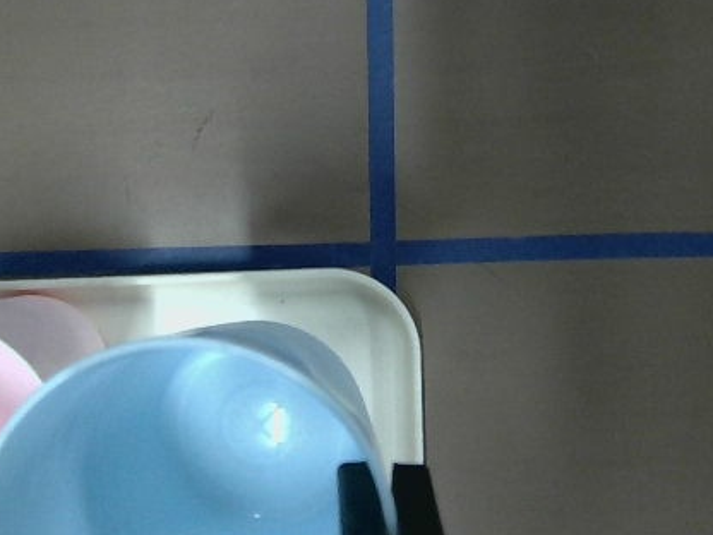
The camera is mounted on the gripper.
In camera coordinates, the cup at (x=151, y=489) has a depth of 0.213 metres.
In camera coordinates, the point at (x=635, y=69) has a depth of 0.299 metres.
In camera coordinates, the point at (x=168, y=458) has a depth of 0.222 metres.
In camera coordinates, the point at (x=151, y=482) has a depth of 0.214 metres.
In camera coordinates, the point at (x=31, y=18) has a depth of 0.294 metres.
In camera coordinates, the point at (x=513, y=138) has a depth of 0.304 metres.
